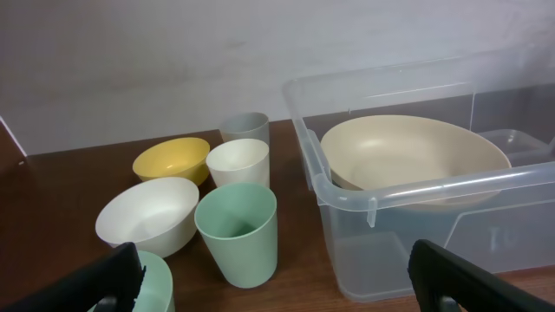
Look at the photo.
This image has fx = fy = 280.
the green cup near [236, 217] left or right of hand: Left
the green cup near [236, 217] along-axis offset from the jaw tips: 6.6 in
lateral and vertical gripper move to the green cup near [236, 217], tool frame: Left by 1.7 in, down by 4.6 in
